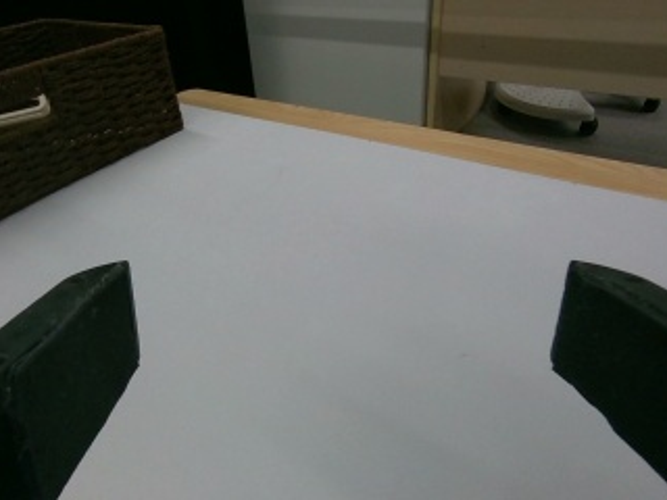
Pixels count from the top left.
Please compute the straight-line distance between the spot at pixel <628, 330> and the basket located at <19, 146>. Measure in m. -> Somewhere around 0.486 metres.
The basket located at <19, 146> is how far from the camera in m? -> It's about 0.404 metres away.
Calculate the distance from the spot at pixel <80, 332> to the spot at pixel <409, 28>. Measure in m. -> Straight line: 1.528 metres.
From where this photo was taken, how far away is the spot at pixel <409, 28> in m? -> Maybe 1.402 metres.
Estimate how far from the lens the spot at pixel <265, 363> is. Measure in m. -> 0.266 metres or so.
